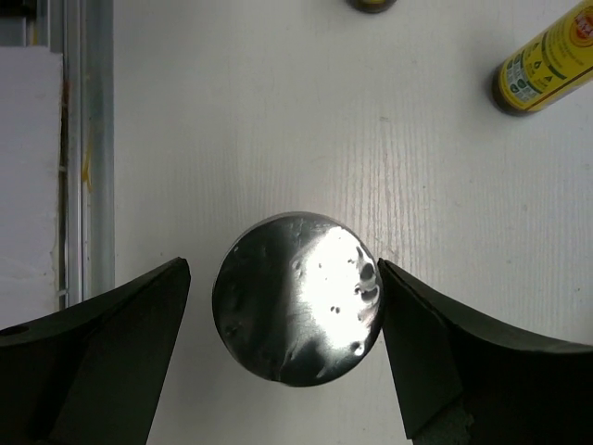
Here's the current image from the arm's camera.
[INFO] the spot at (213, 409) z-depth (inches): 10.5
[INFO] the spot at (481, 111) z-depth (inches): 10.4
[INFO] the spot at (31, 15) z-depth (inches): 10.8
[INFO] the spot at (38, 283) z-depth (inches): 10.4
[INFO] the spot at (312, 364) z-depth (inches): 4.5
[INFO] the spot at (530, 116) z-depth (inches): 10.4
